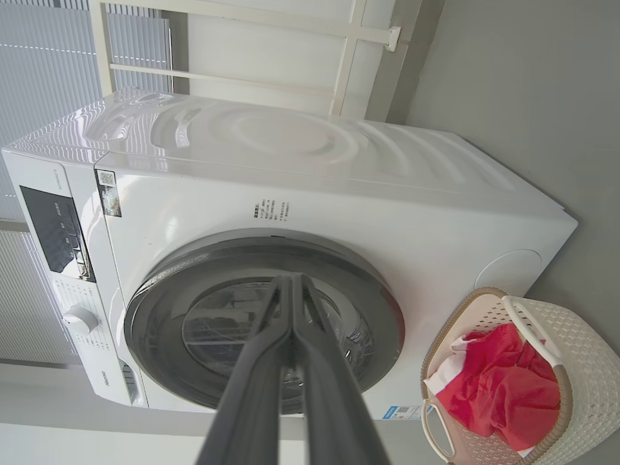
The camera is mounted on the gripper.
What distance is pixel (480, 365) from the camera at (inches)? About 21.0 in.
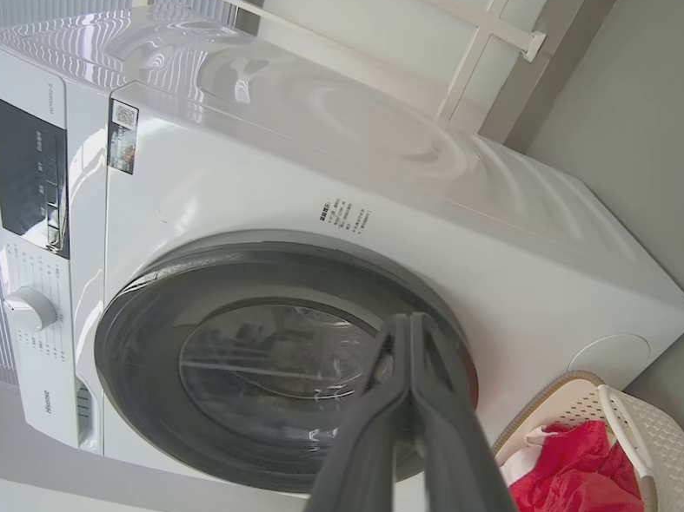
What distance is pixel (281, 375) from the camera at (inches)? About 24.0 in.
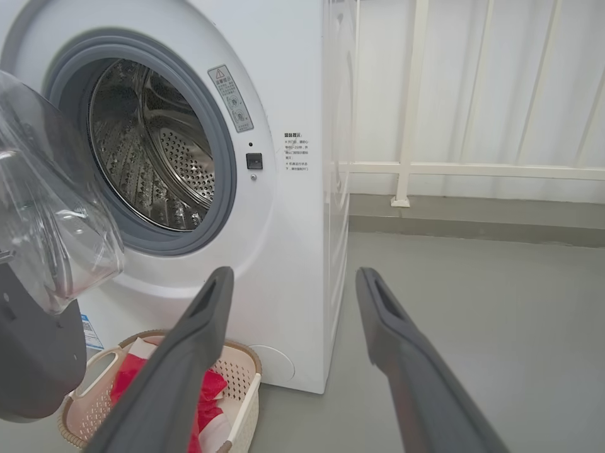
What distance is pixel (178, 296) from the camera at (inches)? About 21.8 in.
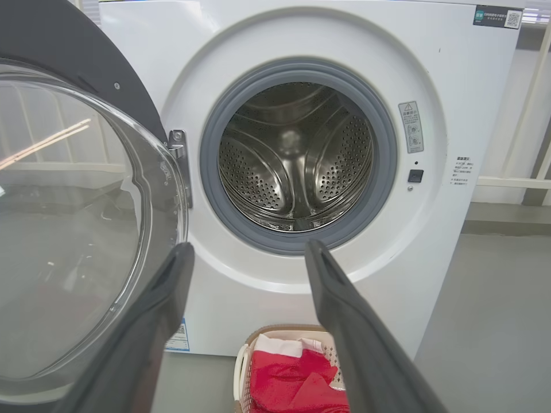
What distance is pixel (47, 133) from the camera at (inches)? About 9.3 in.
